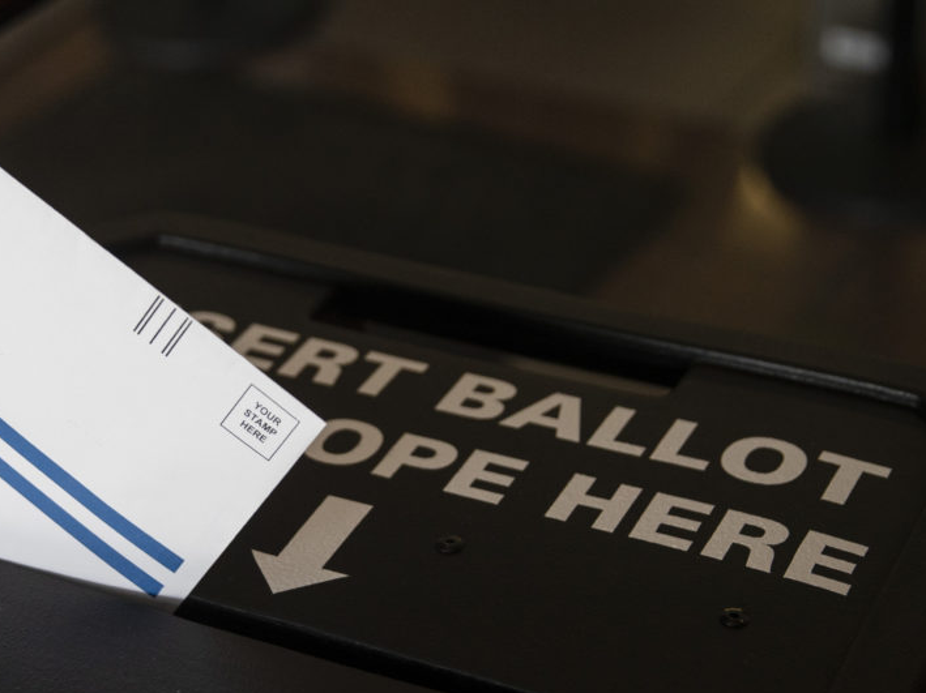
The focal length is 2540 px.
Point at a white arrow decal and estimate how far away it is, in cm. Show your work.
Location: (312, 546)
Opposite edges: (269, 587), (365, 503)
Size in the image = √((365 − 269)² + (587 − 503)²) = 128 px
Physical size ≈ 4.0 cm
Depth = focal length × physical size / size in the image = 2540 × 4.0 / 128 = 79.4 cm
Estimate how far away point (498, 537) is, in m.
0.792
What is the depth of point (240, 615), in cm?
78.2
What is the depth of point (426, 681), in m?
0.754
